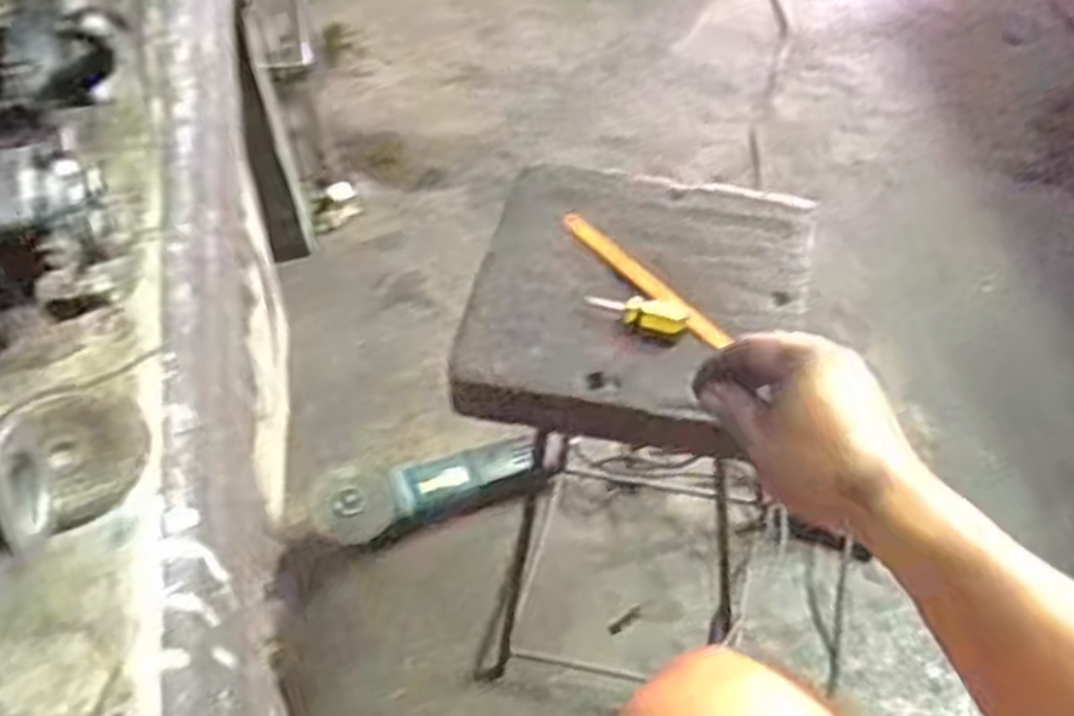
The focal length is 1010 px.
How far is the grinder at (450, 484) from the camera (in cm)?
115.7
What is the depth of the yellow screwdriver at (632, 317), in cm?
72.6
